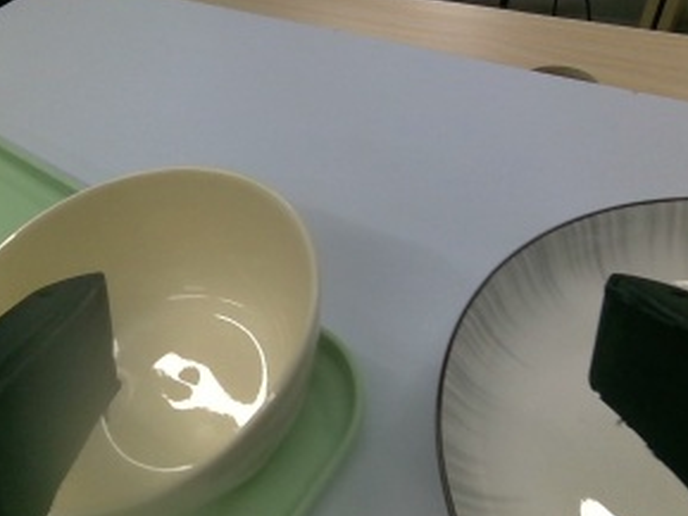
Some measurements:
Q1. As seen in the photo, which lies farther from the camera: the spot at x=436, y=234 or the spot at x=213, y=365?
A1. the spot at x=436, y=234

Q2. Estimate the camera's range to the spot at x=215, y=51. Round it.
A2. 15 inches

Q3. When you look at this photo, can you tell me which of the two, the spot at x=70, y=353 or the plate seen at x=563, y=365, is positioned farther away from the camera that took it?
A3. the plate seen at x=563, y=365

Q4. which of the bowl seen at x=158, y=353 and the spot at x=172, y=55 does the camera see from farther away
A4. the spot at x=172, y=55

